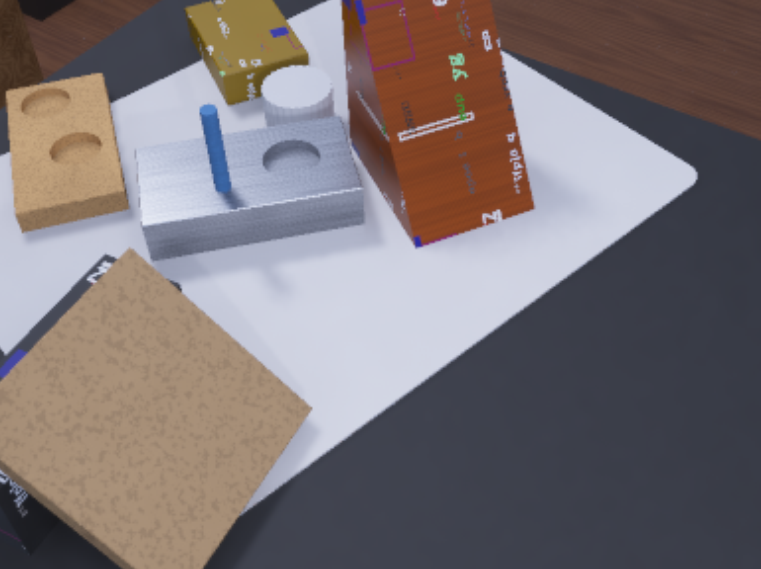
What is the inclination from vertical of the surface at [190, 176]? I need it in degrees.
90 degrees

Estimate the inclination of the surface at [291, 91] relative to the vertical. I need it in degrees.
90 degrees

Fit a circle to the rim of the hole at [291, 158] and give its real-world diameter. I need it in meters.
0.03 m

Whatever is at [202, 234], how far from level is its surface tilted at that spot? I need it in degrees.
90 degrees

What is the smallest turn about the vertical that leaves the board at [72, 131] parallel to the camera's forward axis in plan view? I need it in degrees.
15 degrees

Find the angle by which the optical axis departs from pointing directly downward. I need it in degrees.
42 degrees

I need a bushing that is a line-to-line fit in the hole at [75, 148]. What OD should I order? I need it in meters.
0.03 m

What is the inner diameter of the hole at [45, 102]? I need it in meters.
0.03 m

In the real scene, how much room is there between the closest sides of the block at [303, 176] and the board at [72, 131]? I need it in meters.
0.01 m

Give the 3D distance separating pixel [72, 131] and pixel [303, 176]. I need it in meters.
0.15 m

